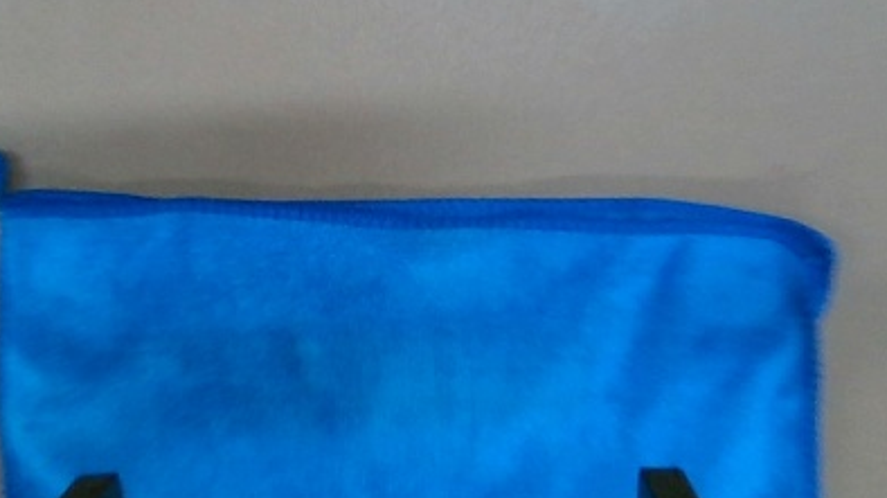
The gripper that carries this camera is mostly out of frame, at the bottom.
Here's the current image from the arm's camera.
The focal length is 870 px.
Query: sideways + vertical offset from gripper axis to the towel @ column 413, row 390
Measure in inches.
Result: right by 0.1 and down by 1.2
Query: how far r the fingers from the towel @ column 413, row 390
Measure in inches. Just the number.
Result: 5.4
